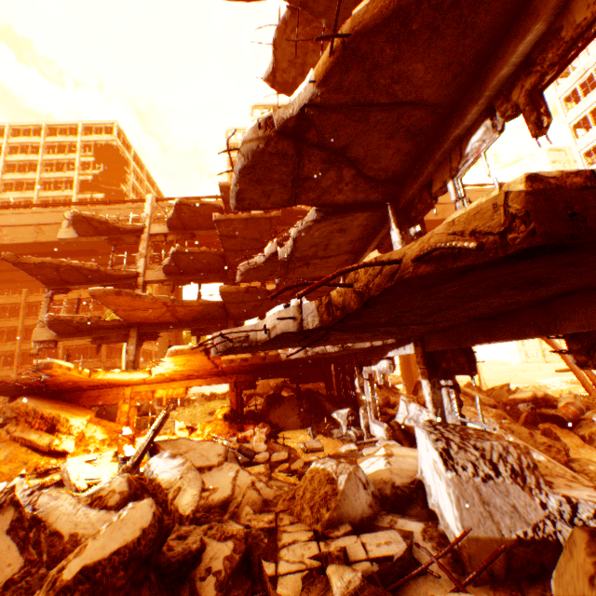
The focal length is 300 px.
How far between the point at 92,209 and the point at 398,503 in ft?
100.0

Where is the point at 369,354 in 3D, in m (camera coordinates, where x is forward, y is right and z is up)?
(9.04, 2.16, -1.71)

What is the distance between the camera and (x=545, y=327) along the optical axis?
3.13 metres

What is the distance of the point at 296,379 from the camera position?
15.1m

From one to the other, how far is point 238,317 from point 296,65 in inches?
433

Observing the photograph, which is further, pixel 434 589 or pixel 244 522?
pixel 244 522

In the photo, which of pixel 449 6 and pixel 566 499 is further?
pixel 566 499

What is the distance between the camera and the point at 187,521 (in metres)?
3.94

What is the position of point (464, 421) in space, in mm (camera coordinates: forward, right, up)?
(5020, 2800, -2078)

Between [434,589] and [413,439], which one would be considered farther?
[413,439]

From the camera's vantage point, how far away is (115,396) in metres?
14.4

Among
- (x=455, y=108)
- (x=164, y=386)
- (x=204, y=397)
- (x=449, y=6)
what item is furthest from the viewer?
(x=204, y=397)

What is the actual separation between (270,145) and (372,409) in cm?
857

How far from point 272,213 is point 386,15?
1046 centimetres

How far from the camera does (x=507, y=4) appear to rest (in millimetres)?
3031

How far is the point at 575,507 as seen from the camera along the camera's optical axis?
3328 mm

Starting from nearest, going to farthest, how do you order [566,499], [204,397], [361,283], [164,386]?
[361,283] < [566,499] < [164,386] < [204,397]

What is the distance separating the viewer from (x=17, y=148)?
4447cm

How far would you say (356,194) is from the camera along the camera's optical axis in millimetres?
6109

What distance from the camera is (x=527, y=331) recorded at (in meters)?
3.35

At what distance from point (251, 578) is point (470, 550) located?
2.60m

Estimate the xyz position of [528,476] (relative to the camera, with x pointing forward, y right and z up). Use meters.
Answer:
(3.59, 2.78, -2.15)

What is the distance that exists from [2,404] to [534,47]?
3017 cm
